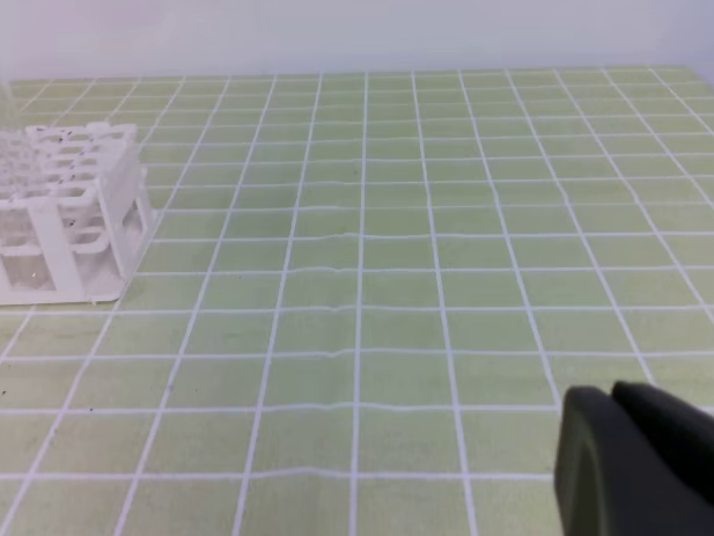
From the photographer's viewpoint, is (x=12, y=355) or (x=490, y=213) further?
(x=490, y=213)

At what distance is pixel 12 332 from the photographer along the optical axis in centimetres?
38.3

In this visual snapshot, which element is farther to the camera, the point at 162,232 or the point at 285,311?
the point at 162,232

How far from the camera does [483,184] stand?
0.517m

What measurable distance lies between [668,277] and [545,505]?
19.0 centimetres

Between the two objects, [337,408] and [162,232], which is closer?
[337,408]

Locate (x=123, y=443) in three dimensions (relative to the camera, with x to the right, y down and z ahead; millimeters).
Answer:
(-105, 79, 313)

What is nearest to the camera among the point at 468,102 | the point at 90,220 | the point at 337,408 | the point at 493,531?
the point at 493,531

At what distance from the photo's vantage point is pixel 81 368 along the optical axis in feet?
1.171

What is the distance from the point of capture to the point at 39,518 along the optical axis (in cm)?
28.1

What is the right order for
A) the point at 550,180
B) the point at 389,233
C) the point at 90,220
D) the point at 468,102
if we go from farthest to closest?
the point at 468,102
the point at 550,180
the point at 389,233
the point at 90,220

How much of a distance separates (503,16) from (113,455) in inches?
23.11

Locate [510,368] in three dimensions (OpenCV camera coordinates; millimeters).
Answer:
(76, 50, 348)

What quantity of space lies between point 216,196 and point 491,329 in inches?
9.34

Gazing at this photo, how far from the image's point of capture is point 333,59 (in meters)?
0.742

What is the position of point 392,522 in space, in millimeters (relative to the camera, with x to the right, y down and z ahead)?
(14, 100, 275)

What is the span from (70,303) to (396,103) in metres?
0.370

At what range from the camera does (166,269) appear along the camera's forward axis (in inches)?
17.02

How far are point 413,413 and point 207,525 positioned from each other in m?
0.104

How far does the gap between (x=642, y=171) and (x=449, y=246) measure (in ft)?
0.588

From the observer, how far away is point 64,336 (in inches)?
14.91

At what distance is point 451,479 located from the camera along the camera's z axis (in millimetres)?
292

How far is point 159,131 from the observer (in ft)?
2.027
